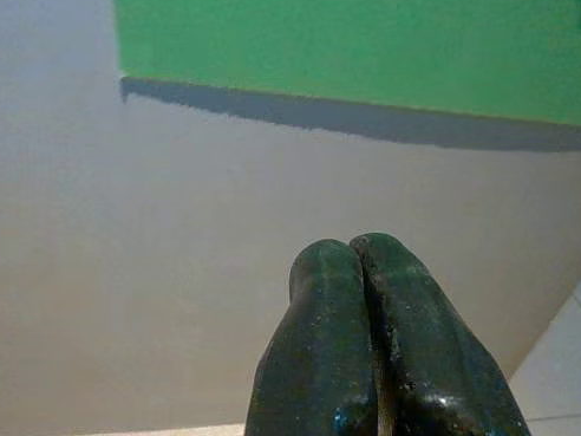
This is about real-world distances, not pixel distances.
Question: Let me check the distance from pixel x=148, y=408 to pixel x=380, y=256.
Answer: That's roughly 67.2 centimeters.

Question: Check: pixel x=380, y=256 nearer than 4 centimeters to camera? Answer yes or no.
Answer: no

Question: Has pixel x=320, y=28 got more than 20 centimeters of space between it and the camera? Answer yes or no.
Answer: yes

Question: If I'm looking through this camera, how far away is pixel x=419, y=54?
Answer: Roughly 39.1 centimeters.

